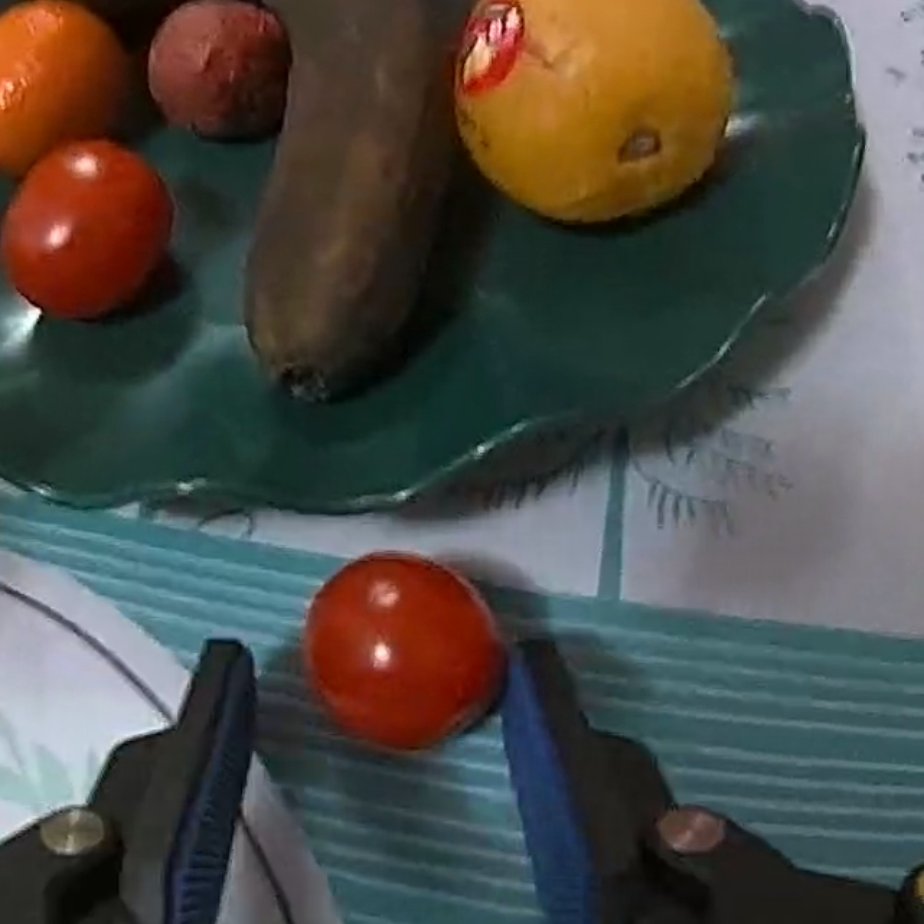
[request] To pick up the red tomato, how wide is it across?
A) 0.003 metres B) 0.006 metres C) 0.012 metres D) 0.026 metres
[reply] D
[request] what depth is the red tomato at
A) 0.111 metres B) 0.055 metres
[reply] A
